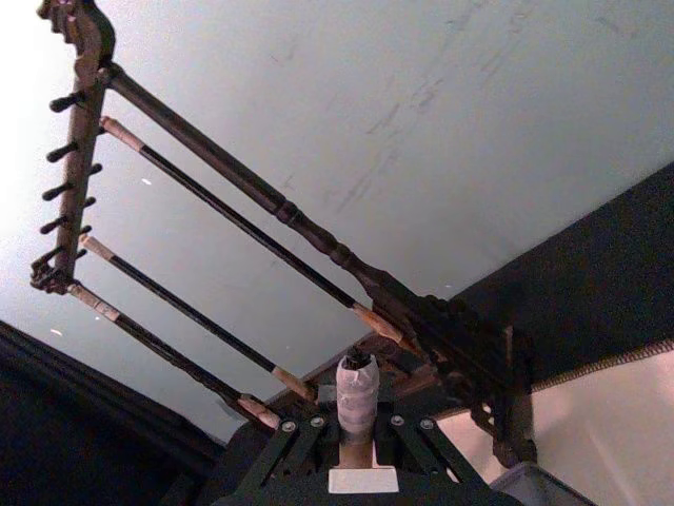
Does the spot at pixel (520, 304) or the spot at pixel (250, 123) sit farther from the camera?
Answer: the spot at pixel (250, 123)
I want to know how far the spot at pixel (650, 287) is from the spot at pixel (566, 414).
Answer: 95 mm
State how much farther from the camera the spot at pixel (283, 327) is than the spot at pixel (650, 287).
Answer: 364 mm
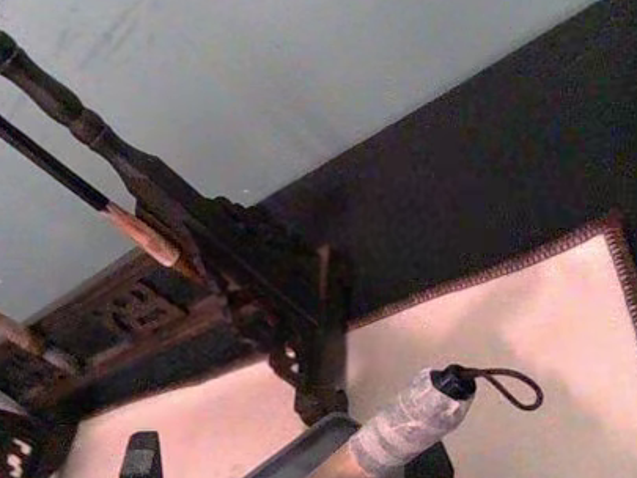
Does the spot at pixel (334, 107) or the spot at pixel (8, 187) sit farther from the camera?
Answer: the spot at pixel (8, 187)
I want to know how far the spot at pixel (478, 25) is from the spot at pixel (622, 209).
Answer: 155 mm
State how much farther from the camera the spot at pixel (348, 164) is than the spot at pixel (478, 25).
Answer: 55 mm
